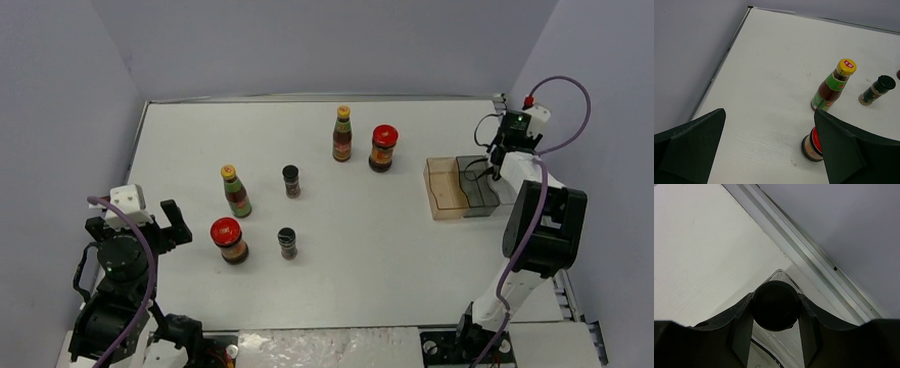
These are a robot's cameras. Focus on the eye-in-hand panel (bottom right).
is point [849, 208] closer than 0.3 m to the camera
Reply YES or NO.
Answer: YES
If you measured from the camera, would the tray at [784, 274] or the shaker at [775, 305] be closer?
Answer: shaker
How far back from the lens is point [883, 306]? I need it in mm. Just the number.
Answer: 262
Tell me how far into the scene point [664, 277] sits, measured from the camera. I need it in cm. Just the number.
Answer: 24.2
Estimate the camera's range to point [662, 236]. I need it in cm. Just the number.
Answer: 25.1
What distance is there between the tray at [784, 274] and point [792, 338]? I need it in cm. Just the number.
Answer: 10.0
